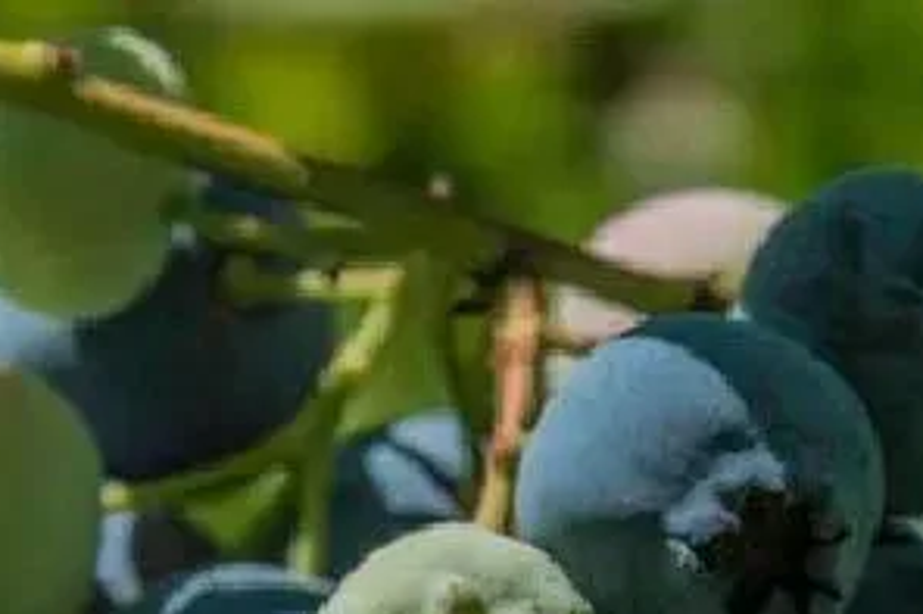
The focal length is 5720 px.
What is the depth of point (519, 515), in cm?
22.3
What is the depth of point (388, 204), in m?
0.235
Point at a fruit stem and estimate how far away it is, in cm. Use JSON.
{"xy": [512, 394], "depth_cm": 23.0}
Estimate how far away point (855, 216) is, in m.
0.234
